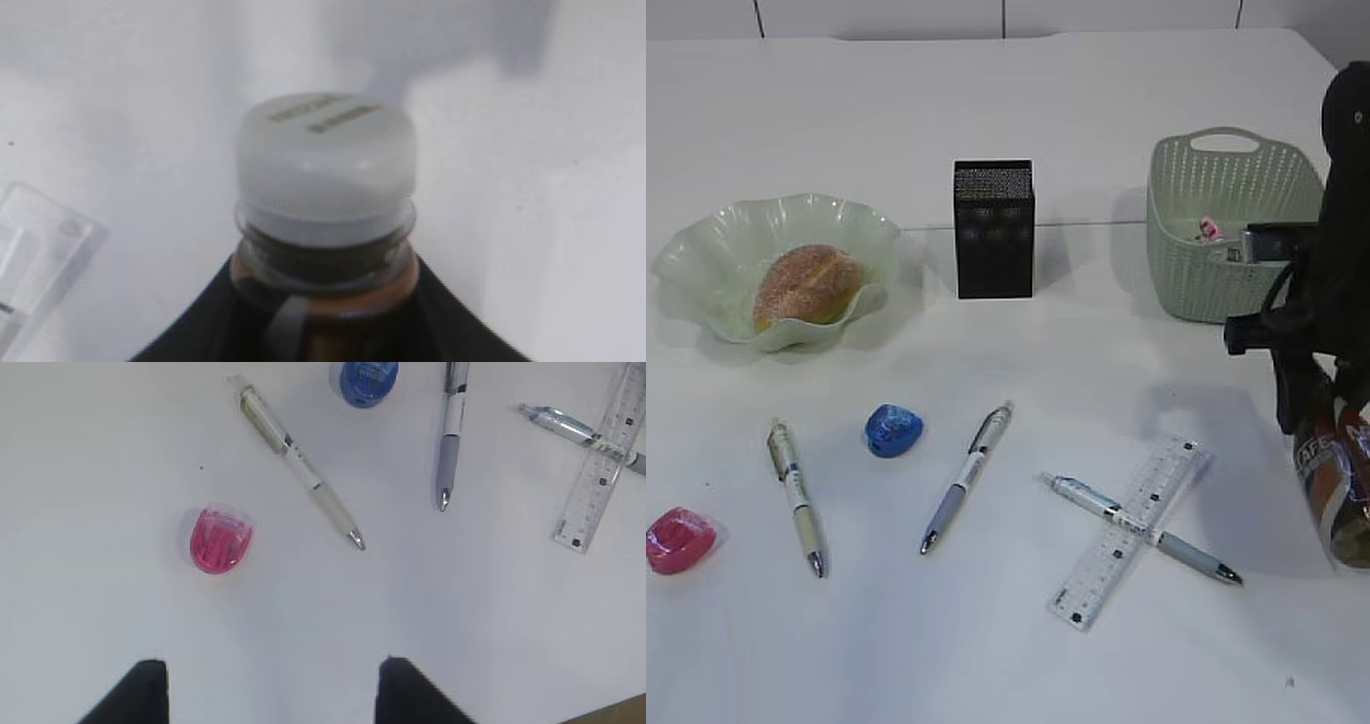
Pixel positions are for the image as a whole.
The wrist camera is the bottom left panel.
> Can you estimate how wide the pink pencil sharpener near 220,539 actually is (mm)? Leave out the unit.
37
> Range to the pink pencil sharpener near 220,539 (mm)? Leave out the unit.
398
